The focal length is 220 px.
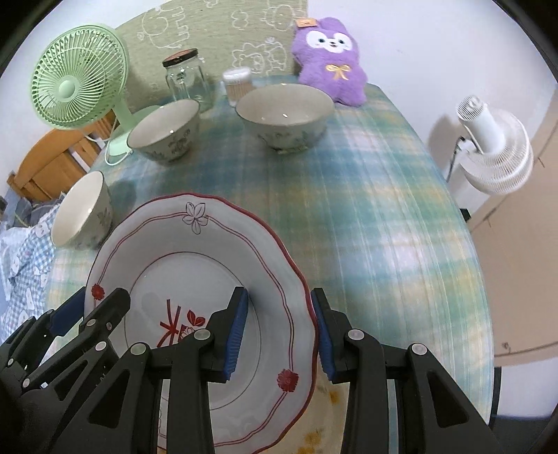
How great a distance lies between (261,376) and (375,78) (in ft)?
2.057

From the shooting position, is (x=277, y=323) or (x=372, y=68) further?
(x=372, y=68)

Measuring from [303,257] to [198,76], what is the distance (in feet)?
1.224

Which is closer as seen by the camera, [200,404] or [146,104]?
[200,404]

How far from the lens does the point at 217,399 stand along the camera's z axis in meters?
0.108

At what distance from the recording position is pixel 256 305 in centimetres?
11.9

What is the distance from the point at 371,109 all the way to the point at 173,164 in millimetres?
376

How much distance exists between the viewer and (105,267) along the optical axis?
0.126 metres

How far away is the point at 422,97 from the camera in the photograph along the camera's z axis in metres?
0.413

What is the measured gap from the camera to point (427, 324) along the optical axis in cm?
16.8

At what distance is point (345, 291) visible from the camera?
0.194 meters

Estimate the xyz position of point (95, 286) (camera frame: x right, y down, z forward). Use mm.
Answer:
(-142, 37, 121)

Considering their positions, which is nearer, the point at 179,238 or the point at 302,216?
the point at 179,238

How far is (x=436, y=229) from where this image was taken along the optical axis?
21.4 centimetres

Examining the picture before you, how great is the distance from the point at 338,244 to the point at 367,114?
0.286 m

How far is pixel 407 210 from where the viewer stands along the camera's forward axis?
0.755 feet

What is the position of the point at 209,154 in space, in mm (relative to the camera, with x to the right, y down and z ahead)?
(-104, -129, 300)

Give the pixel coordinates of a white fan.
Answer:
(495,147)
